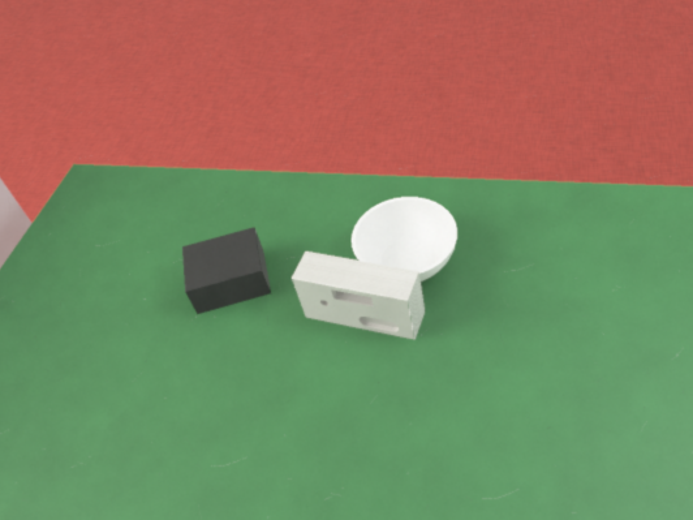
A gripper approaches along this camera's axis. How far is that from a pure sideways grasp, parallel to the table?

49°

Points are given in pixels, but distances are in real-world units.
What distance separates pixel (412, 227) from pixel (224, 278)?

179 mm

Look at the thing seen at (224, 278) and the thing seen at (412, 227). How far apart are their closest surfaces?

82 mm

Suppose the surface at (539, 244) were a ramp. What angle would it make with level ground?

0°

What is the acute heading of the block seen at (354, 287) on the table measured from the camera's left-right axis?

21°

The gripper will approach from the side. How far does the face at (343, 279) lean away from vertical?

90°

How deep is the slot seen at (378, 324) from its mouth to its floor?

5 mm

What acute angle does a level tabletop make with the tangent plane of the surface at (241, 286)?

90°

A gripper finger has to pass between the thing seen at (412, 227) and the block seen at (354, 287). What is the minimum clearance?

5 mm

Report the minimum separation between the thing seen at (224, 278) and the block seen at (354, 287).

42 mm

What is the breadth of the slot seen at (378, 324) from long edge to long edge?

15 mm

